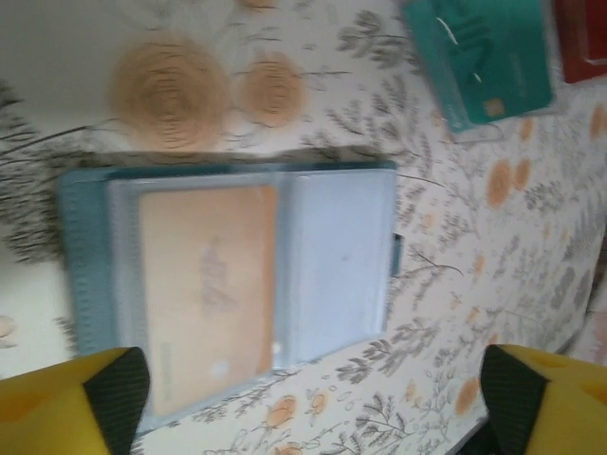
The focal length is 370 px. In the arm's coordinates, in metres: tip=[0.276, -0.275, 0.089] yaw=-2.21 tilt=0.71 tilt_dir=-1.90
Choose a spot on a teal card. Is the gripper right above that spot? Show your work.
Teal card: at (483, 62)
Going straight down, the gripper lands at: (207, 287)
Offset right in the picture ≈ 0.153 m
Offset up in the picture ≈ 0.091 m
Picture right, in the arm's axes = (cos(yaw), sin(yaw)) = (cos(-2.21), sin(-2.21)) = (-0.597, -0.803)
Picture up, in the arm's axes = (-sin(yaw), cos(yaw)) = (0.803, -0.597)
Move = offset right × picture right + offset up × picture up = 0.153 × (-0.597, -0.803) + 0.091 × (0.803, -0.597) = (-0.018, -0.177) m
Target = tip + move = (0.276, -0.275) + (-0.018, -0.177) = (0.258, -0.452) m
Distance to move = √((-0.018)² + (-0.177)²) = 0.178 m
Lined up (within 0.02 m)? 0.178 ≥ 0.02, so no
